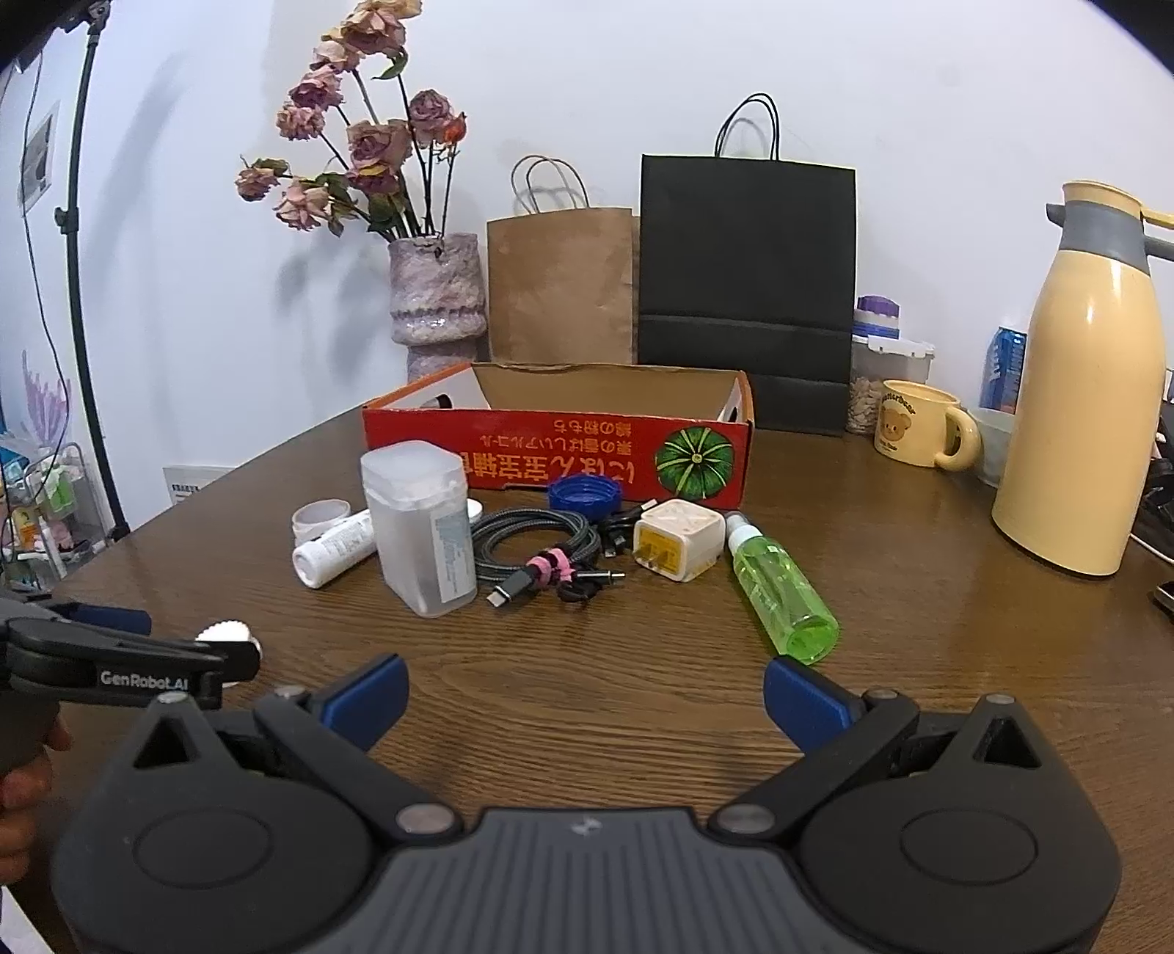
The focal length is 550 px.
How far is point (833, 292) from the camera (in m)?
0.538
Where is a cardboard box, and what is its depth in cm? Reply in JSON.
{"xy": [670, 432], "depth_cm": 39.7}
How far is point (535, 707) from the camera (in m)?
0.235
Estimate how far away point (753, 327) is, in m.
0.584
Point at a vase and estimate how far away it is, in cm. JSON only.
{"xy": [438, 286], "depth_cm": 64.0}
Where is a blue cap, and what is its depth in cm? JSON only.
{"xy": [593, 494], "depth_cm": 40.2}
